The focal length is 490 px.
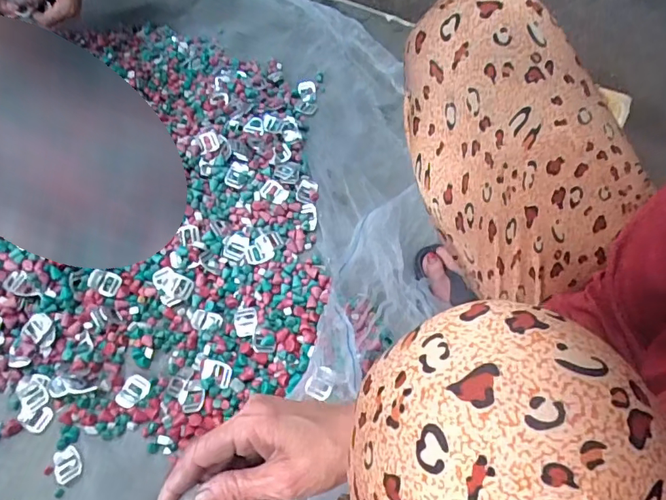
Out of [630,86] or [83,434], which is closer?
[83,434]

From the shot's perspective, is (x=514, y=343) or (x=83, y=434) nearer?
(x=514, y=343)

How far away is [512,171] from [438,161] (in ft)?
0.167

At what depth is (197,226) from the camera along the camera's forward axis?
26.89 inches

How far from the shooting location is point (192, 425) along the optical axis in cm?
56.5

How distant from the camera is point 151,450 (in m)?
0.557

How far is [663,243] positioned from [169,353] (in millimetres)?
538

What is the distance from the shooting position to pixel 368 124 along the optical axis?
0.816 metres

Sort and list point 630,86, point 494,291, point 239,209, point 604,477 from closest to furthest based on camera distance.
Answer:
1. point 604,477
2. point 494,291
3. point 239,209
4. point 630,86

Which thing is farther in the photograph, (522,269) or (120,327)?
(120,327)

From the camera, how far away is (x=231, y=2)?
907 mm

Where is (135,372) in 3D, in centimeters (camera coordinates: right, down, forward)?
(-24.5, 15.2, 60.4)

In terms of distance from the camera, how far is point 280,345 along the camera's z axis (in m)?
0.606

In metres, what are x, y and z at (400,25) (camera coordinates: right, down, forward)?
(0.128, -0.428, 0.930)

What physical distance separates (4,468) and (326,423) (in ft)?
1.549

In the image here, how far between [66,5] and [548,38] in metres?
0.699

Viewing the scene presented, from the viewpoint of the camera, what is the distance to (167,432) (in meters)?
0.565

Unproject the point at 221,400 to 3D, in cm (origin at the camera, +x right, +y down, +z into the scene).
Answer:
(-13.0, 17.6, 56.8)

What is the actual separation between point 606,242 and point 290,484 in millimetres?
268

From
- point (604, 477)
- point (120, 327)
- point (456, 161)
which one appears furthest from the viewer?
point (120, 327)

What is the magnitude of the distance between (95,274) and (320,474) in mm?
478

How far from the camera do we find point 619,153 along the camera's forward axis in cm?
33.7

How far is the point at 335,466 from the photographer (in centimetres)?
28.3
